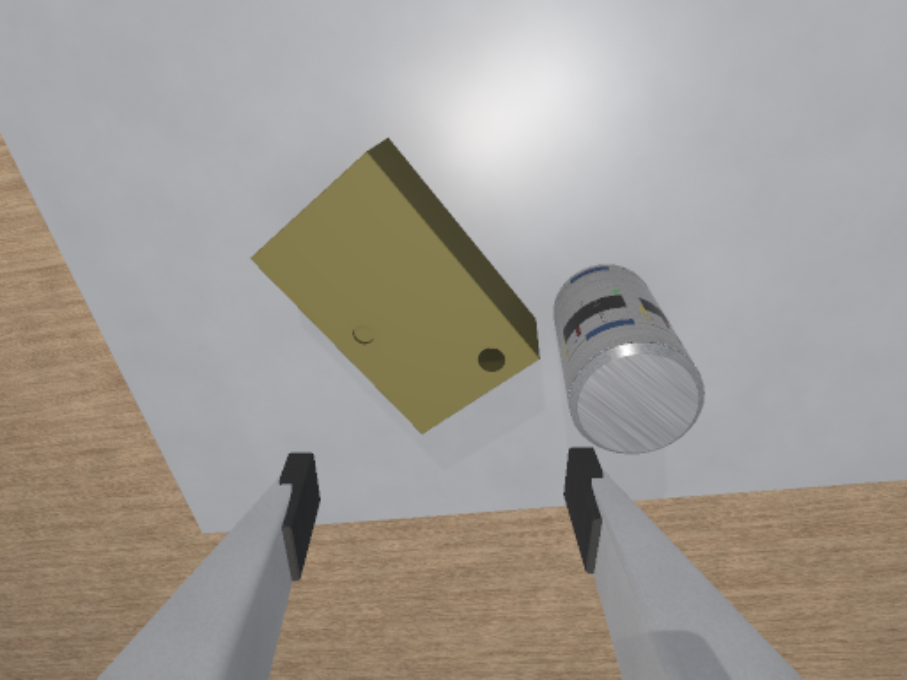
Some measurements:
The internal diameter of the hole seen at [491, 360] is 0.7 inches.
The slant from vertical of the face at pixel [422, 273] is 90 degrees.
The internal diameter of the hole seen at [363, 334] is 0.5 inches.
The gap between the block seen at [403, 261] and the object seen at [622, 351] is 0.5 inches.
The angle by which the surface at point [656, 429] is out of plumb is 90 degrees.
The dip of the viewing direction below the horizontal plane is 63 degrees.
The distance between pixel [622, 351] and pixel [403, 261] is 5.2 inches.
